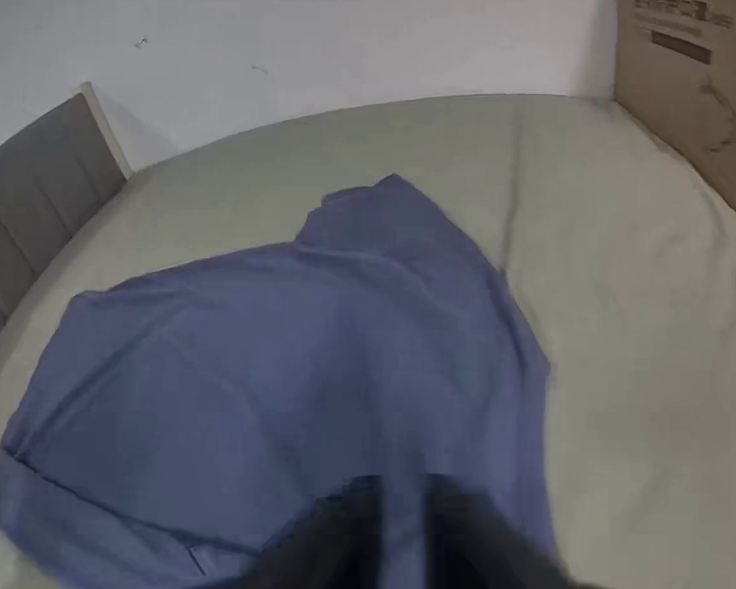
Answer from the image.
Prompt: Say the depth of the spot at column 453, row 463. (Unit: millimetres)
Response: About 206 mm.

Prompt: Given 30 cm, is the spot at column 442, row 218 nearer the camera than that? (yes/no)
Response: No.

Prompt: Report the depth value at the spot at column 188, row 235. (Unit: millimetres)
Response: About 540 mm.

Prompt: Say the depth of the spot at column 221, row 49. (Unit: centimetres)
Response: About 79.8 cm.

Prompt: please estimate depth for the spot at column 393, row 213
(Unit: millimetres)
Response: About 419 mm.

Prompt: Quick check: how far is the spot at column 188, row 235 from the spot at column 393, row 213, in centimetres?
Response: About 33.9 cm.

